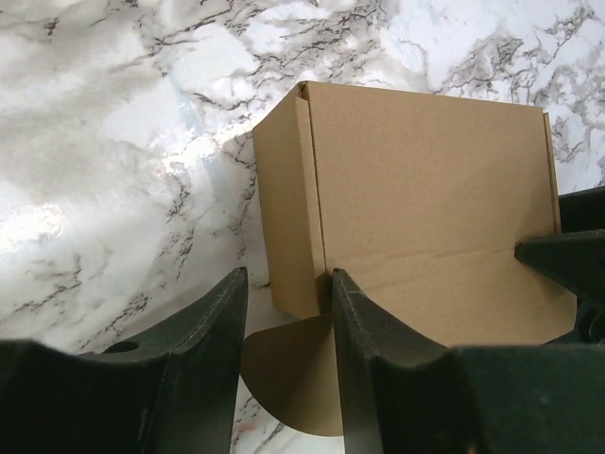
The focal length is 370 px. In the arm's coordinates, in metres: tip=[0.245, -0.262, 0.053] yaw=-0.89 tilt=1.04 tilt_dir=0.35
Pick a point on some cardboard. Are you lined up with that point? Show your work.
Cardboard: at (412, 191)
Going straight down, the gripper lands at: (252, 275)
Error right in the image ≈ 0.059 m
Error up in the image ≈ 0.038 m
Image right, in the arm's axes = (cos(yaw), sin(yaw)) = (cos(-0.89), sin(-0.89)) = (0.629, -0.777)
Image up, in the arm's axes = (-sin(yaw), cos(yaw)) = (0.777, 0.629)
Move = error right · image right + error up · image up = 0.059 · (0.629, -0.777) + 0.038 · (0.777, 0.629) = (0.067, -0.022) m
New position = tip + move = (0.245, -0.262) + (0.067, -0.022) = (0.312, -0.284) m
Distance to move = √(0.067² + (-0.022)²) = 0.071 m
Lined up (within 0.02 m)? 0.071 ≥ 0.02, so no
